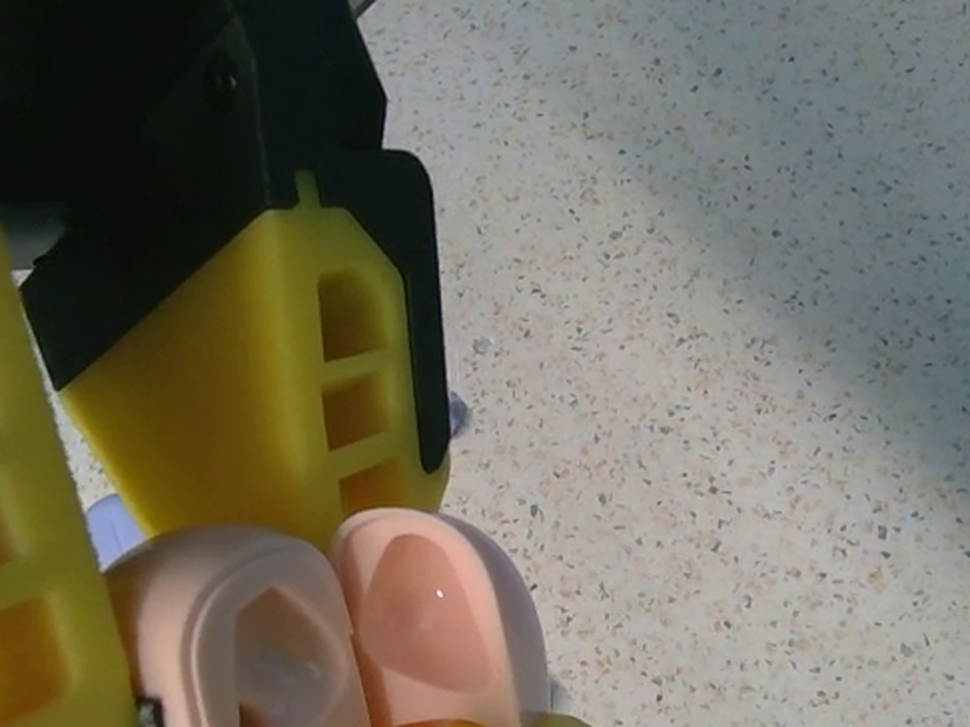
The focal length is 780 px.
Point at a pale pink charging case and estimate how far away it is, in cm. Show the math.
Pixel: (256, 702)
Edges: (160, 707), (354, 660)
Size in the image = √((354 − 160)² + (707 − 660)²) = 200 px
Real size ≈ 2.0 cm
Distance from the camera = focal length × real size ÷ size in the image = 780 × 2.0 ÷ 200 = 7.8 cm
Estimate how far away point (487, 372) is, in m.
0.319
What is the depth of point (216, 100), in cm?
7.9
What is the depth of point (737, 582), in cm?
27.8
